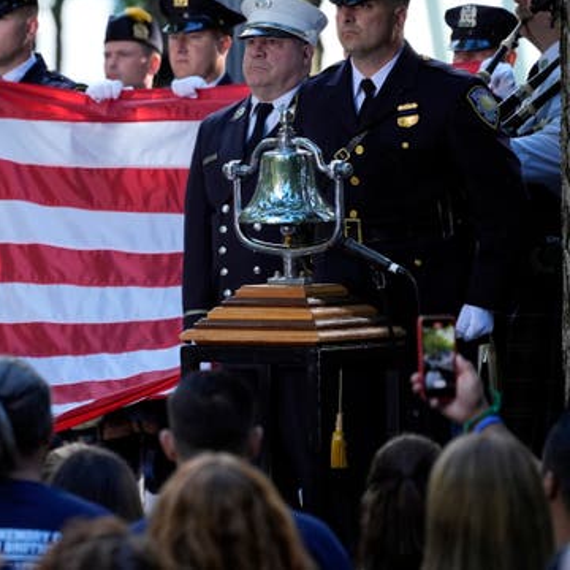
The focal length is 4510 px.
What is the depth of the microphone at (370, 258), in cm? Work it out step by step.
Opposite edges: (342, 240), (406, 274)
Actual size across the line of sight: about 25.8 cm
Size in the image = sqrt((406 - 342)^2 + (274 - 240)^2) = 72 px
Depth = focal length * actual size / size in the image = 4510 * 25.8 / 72 = 1616.1 cm
